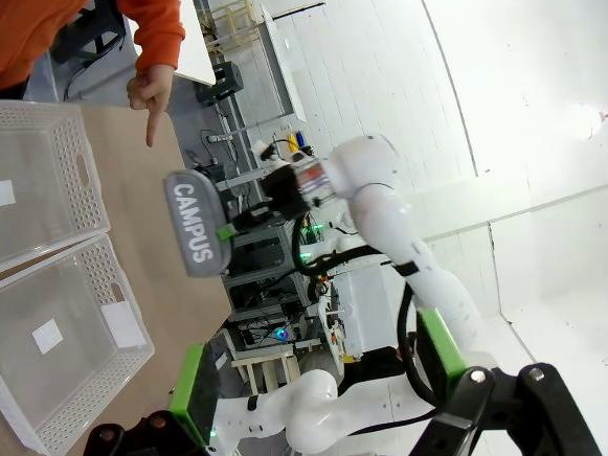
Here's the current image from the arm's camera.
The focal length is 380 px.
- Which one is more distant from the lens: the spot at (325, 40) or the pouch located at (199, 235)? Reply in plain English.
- Between the spot at (325, 40) and the pouch located at (199, 235), the object deeper in the scene is the spot at (325, 40).
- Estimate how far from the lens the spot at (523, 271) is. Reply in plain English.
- Measured from the camera, the spot at (523, 271) is 4.22 m away.
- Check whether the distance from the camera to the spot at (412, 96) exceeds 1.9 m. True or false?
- true
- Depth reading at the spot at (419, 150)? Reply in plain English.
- As far as I can tell, the spot at (419, 150) is 4.17 m from the camera.
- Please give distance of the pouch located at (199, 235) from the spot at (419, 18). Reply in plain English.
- The 3D distance between the pouch located at (199, 235) and the spot at (419, 18) comes to 4.20 m.
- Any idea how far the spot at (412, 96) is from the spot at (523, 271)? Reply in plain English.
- The straight-line distance between the spot at (412, 96) and the spot at (523, 271) is 2.56 m.
